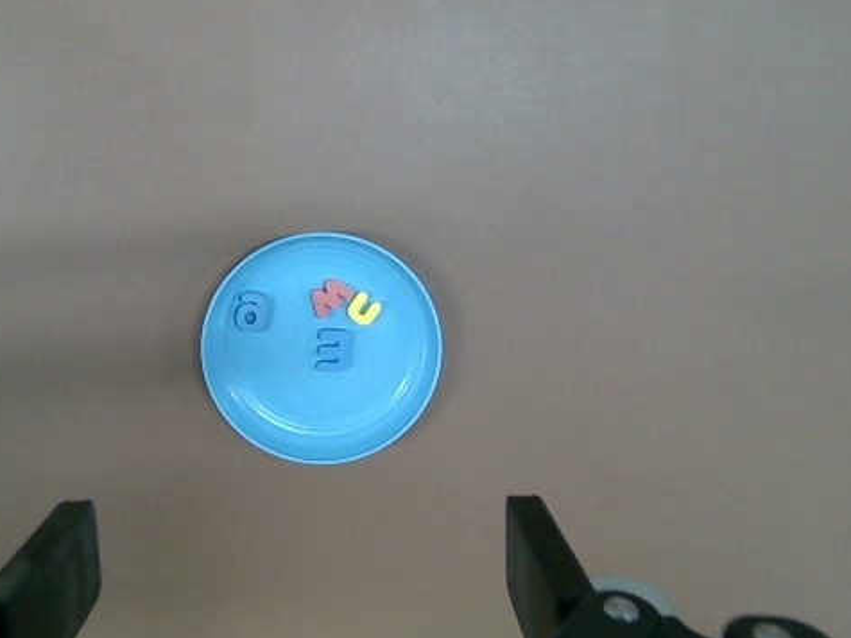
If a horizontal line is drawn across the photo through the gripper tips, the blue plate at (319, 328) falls above it.
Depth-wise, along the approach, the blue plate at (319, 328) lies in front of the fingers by 16in.
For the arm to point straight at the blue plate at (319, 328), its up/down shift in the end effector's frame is 2in down.
